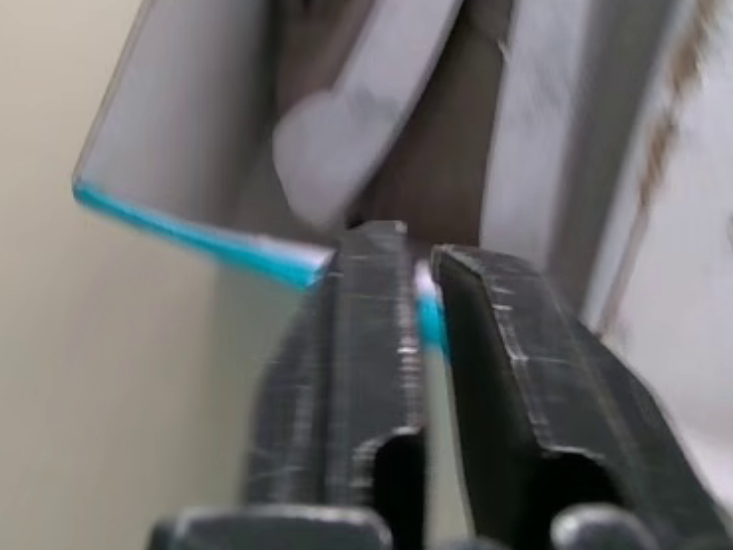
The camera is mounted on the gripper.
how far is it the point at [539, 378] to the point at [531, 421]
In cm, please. 0.5 centimeters
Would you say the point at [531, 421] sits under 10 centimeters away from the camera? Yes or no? Yes
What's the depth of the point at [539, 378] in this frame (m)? 0.069 meters
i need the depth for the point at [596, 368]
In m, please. 0.071 meters
